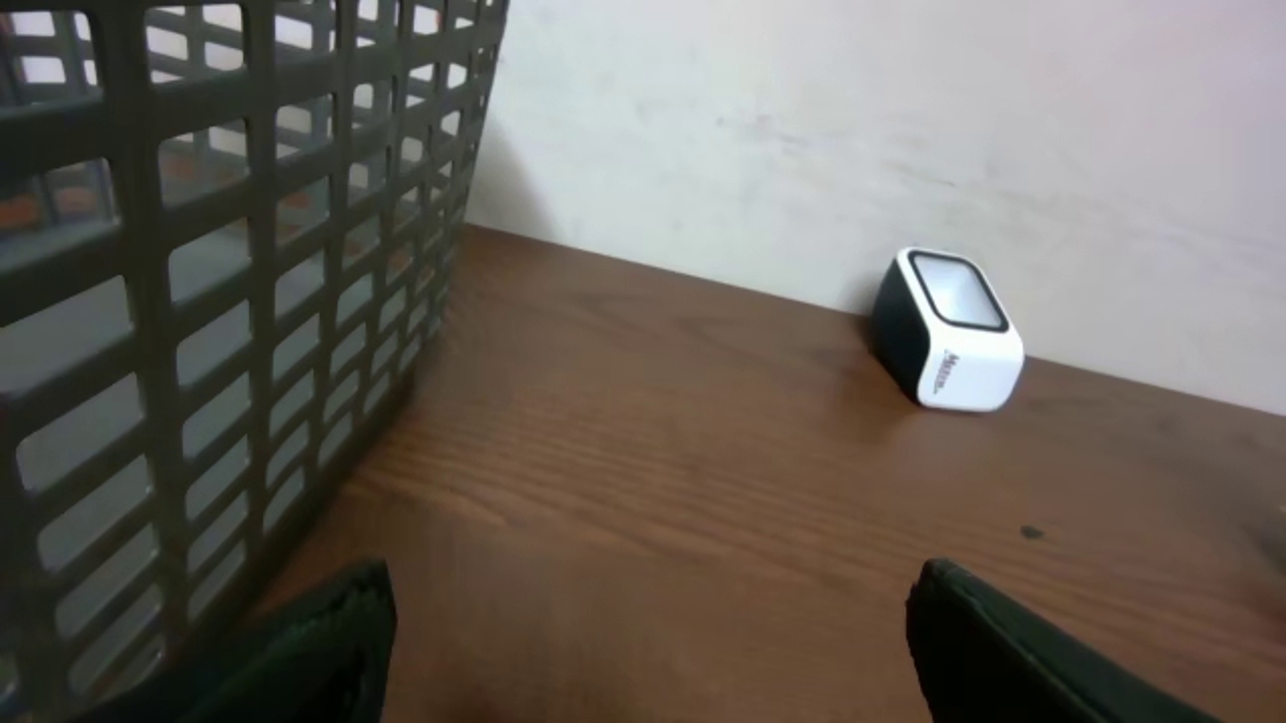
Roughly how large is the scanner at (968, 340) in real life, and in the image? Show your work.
Real size ≈ 12.4 cm
Edge pixels: (873, 307), (1023, 360)
Size in pixels = √((1023 − 873)² + (360 − 307)²) = 159 px
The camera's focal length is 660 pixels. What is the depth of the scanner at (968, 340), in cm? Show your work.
Depth = focal length × real size / size in pixels = 660 × 12.4 / 159 = 51.5 cm
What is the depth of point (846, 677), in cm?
29.2
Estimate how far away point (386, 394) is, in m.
0.337
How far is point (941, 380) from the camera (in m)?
0.497
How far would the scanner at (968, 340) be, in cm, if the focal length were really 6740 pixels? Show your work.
Depth = focal length × real size / size in pixels = 6740 × 12.4 / 159 = 525.6 cm
